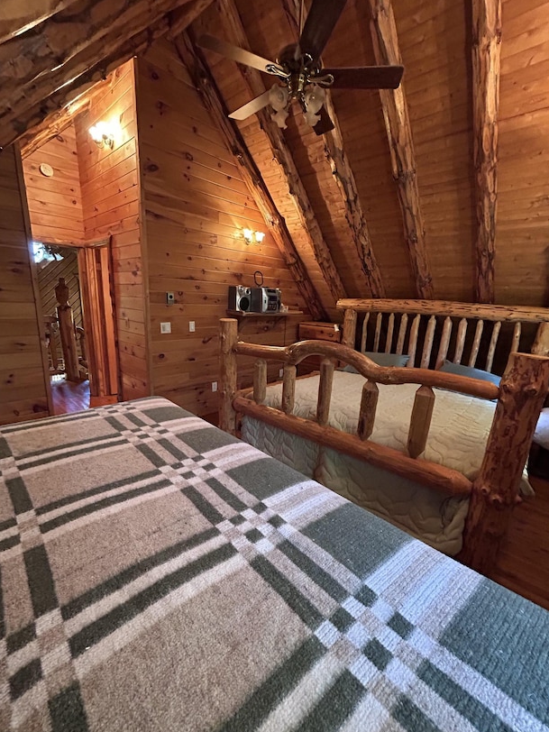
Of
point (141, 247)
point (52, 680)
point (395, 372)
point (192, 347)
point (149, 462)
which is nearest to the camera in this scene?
point (52, 680)

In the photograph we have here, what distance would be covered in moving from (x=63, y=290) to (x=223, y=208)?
10.3 feet

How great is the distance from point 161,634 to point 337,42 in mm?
3395

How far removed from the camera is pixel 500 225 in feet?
8.64

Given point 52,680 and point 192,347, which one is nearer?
point 52,680

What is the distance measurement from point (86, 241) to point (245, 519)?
12.9 ft

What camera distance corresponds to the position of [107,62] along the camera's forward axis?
2118 millimetres

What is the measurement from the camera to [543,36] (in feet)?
6.01

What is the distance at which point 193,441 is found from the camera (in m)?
1.20

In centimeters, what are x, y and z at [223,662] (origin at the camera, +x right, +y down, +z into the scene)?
(-8, 48, 48)

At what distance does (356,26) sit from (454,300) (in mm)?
2474

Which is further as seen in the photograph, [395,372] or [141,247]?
[141,247]

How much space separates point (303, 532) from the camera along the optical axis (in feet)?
2.52

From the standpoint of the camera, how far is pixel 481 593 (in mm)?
634

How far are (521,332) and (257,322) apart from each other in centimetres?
285

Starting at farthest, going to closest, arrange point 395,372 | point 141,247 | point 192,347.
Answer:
1. point 192,347
2. point 141,247
3. point 395,372

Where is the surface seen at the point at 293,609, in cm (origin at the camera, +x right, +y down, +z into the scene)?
(4, 47, 57)

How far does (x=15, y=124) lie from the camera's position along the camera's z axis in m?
2.01

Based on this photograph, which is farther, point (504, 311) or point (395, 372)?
point (504, 311)

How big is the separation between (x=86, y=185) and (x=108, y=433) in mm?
3435

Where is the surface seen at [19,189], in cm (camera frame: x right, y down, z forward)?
(-184, -126, 222)

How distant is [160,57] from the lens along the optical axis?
8.86 feet

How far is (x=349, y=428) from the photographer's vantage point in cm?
193
